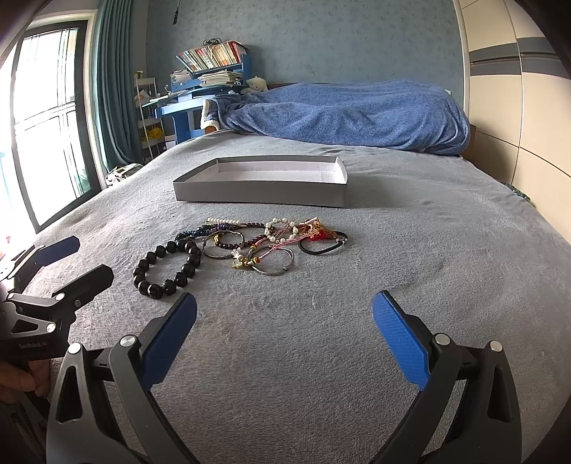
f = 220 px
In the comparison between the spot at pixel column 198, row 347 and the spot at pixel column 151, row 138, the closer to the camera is the spot at pixel column 198, row 347.
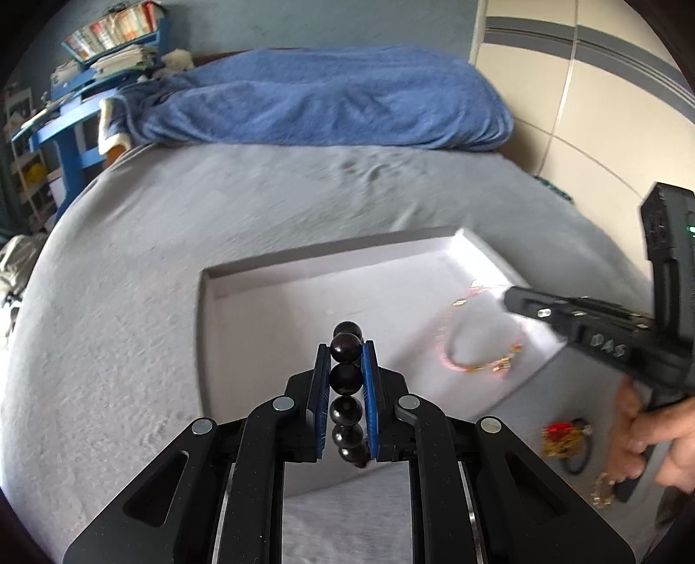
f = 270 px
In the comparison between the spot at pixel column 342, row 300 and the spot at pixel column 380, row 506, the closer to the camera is the spot at pixel column 380, row 506.
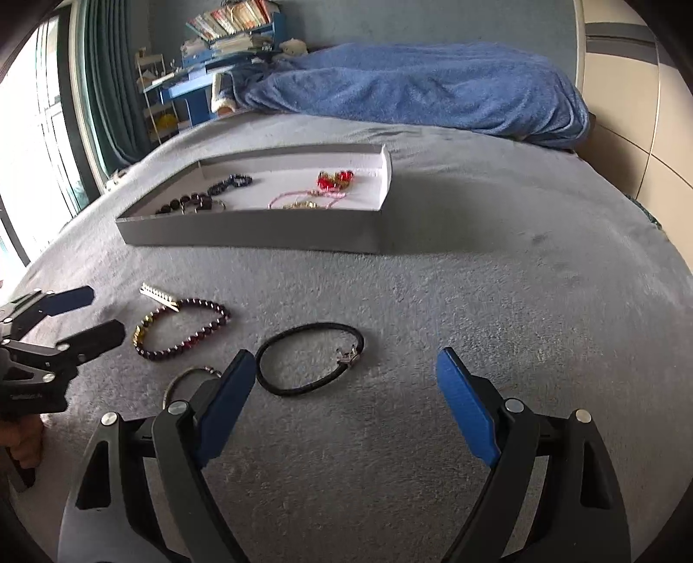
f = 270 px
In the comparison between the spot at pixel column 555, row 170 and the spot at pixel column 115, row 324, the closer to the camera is the spot at pixel column 115, row 324.
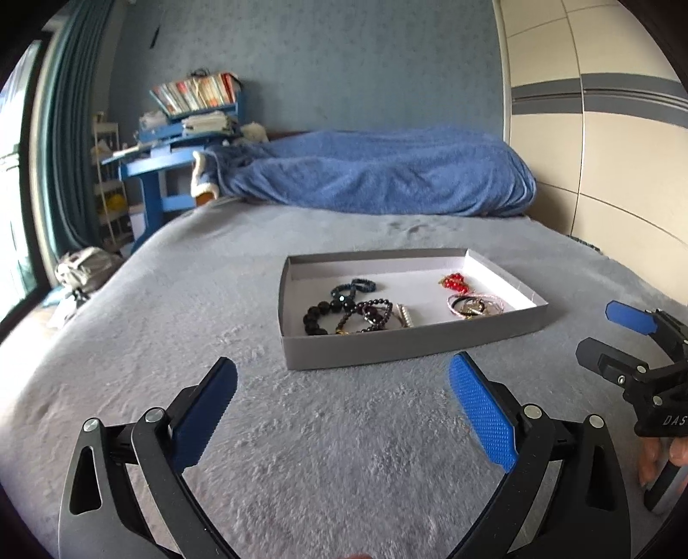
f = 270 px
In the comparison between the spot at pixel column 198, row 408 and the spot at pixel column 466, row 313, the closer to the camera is the spot at pixel column 198, row 408.
